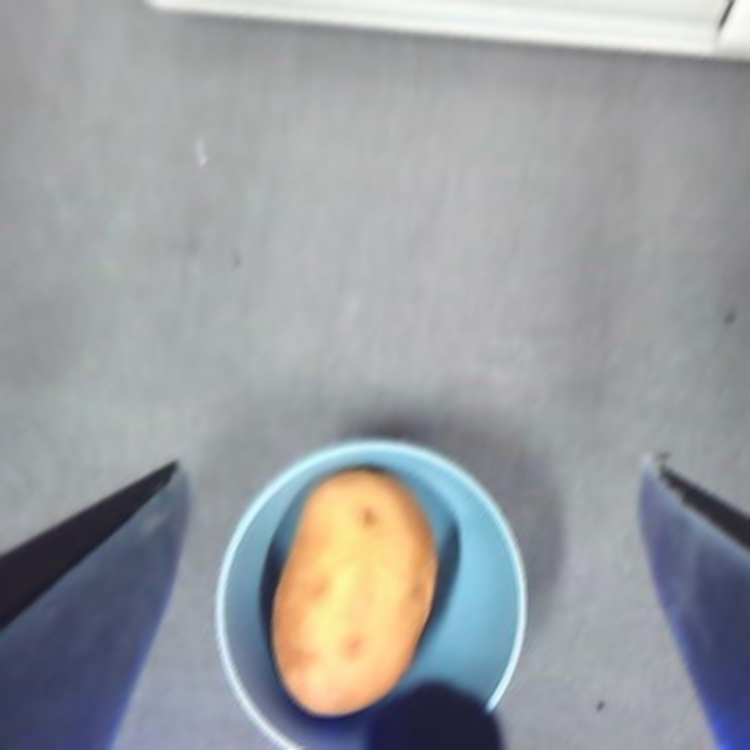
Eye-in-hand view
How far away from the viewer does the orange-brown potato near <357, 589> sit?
296 millimeters
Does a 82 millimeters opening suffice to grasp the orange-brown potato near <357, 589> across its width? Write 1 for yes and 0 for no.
1
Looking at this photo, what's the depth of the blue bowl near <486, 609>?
323 millimeters
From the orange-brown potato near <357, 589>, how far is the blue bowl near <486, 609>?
60 millimeters
